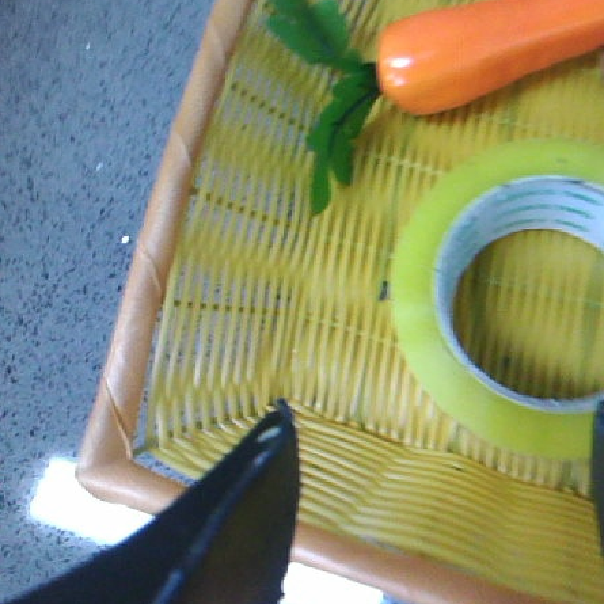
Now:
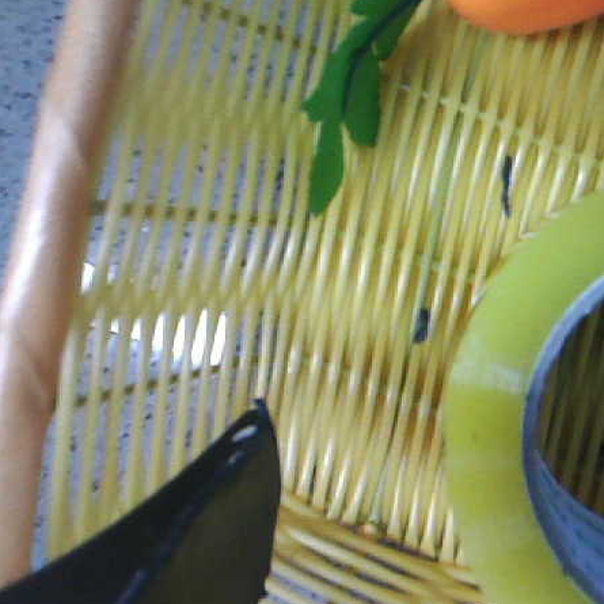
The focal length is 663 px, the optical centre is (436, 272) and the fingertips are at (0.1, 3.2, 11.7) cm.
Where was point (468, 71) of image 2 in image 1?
[405, 141]
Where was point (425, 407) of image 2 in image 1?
[388, 342]
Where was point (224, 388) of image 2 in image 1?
[257, 326]
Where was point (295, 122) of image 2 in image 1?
[300, 172]
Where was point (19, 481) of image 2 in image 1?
[140, 339]
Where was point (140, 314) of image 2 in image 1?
[211, 260]
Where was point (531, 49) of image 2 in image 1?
[440, 128]
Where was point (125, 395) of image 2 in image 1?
[200, 309]
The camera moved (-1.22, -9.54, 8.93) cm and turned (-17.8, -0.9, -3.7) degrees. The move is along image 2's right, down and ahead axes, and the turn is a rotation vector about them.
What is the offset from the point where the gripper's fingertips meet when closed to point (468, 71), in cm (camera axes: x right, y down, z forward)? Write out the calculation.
Match in image 1: (405, 141)
Lens distortion: small
Without the rotation = (405, 141) rotated by (17.8, 0.9, 3.7) degrees = (429, -97)
Shift in y = -97 - 71 = -168 px
Pixels from centre = -97 - 272 = -369 px
Depth = (focal length * move down - pixels from centre * move ahead) / shift = (663 * (-9.54) - (-369) * 8.93) / (-168) = (-6325.02 - (-3295.17)) / (-168) = -3029.85 / (-168) = 18.0 cm
Right of the camera = (x - centre x) * depth / focal length = (468 - 436) * 18.0 / 663 = 0.9 cm
Down from the camera = (y - centre y) * depth / focal length = (71 - 272) * 18.0 / 663 = -5.5 cm
Offset = (right, down, depth) - fingertips = (0.9, -5.5, 18.0) - (0.1, 3.2, 11.7) = (0.8, -8.7, 6.3) cm
Between the fingers? no
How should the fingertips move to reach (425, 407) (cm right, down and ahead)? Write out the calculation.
Match in image 1: (388, 342)
Lens distortion: small
Without the rotation = (388, 342) rotated by (17.8, 0.9, 3.7) degrees = (400, 131)
Shift in y = 131 - 407 = -276 px
Pixels from centre = 131 - 272 = -141 px
Depth = (focal length * move down - pixels from centre * move ahead) / shift = (663 * (-9.54) - (-141) * 8.93) / (-276) = (-6325.02 - (-1259.13)) / (-276) = -5065.89 / (-276) = 18.4 cm
Right of the camera = (x - centre x) * depth / focal length = (425 - 436) * 18.4 / 663 = -0.3 cm
Down from the camera = (y - centre y) * depth / focal length = (407 - 272) * 18.4 / 663 = 3.7 cm
Offset = (right, down, depth) - fingertips = (-0.3, 3.7, 18.4) - (0.1, 3.2, 11.7) = (-0.4, 0.5, 6.7) cm
Between the fingers? no
